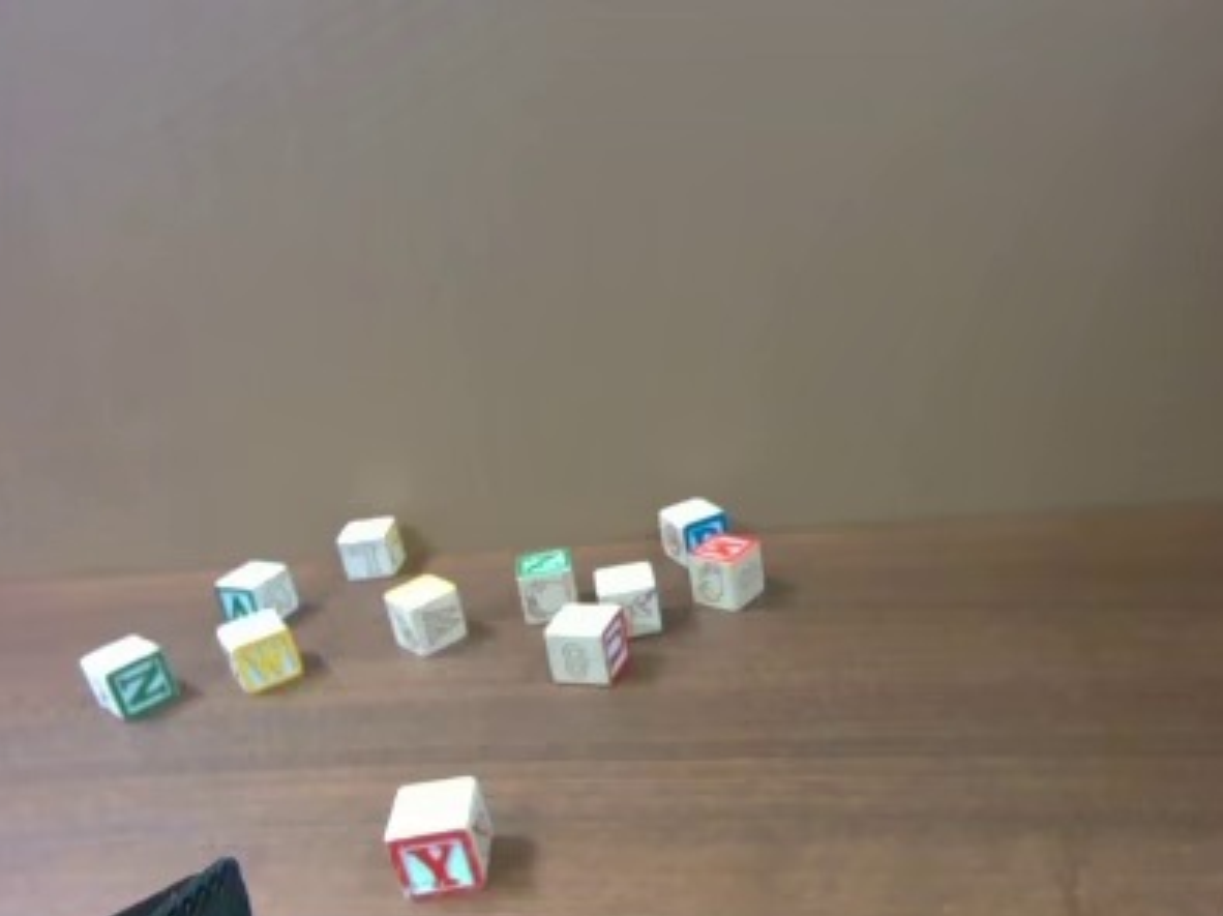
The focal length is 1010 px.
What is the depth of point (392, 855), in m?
0.367
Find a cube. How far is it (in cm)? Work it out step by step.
Location: (439, 824)
Endpoints: (431, 784), (447, 892)
Size in pixels = sqrt((447 - 431)**2 + (892 - 784)**2) = 109 px
Physical size ~ 4.0 cm
Distance from the camera = focal length * physical size / size in pixels = 1010 * 4.0 / 109 = 37.1 cm
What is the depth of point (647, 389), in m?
0.611
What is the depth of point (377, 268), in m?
0.590
